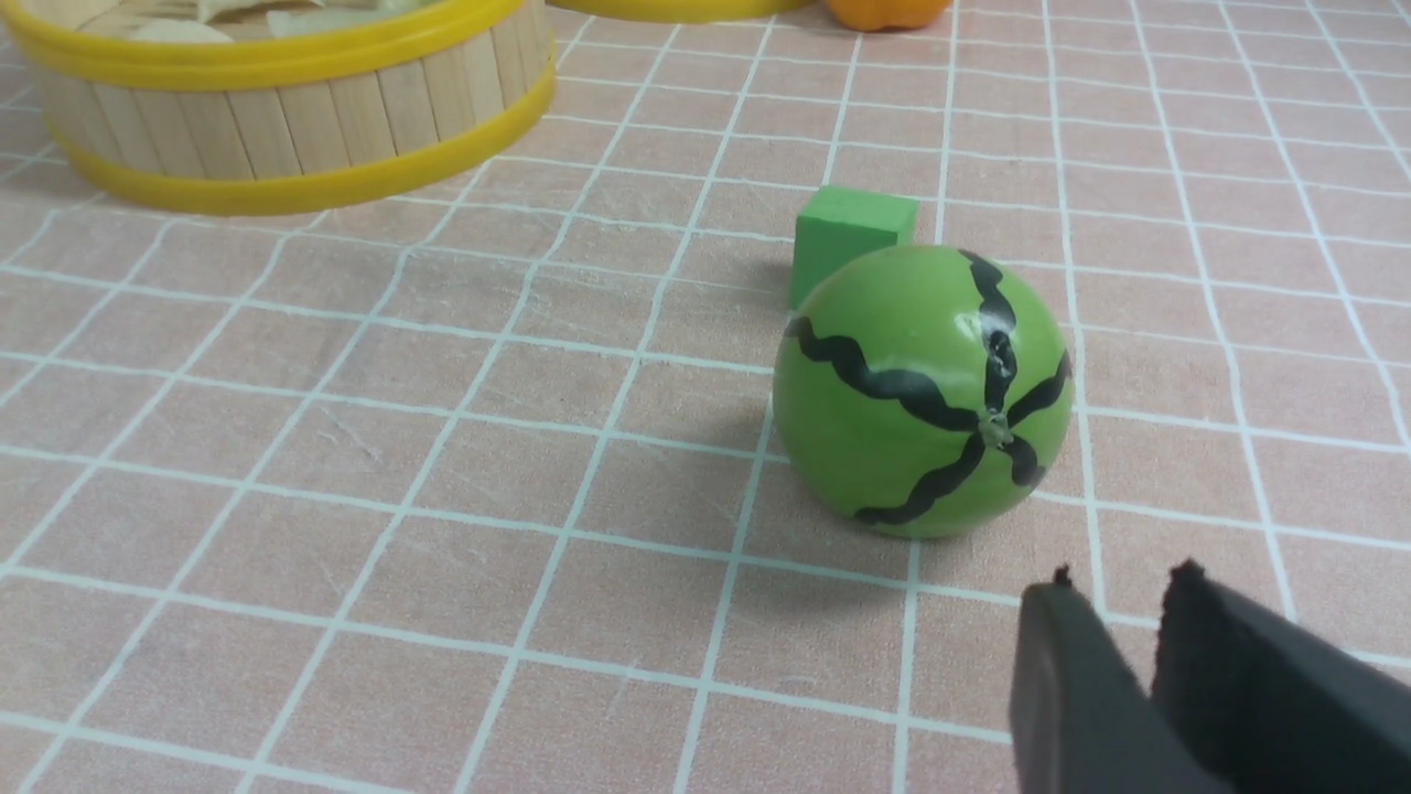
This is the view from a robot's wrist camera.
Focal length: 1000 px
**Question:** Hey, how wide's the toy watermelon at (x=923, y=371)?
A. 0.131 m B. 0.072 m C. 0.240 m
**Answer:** B. 0.072 m

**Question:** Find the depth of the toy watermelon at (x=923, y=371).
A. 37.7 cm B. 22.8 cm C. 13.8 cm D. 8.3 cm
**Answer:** B. 22.8 cm

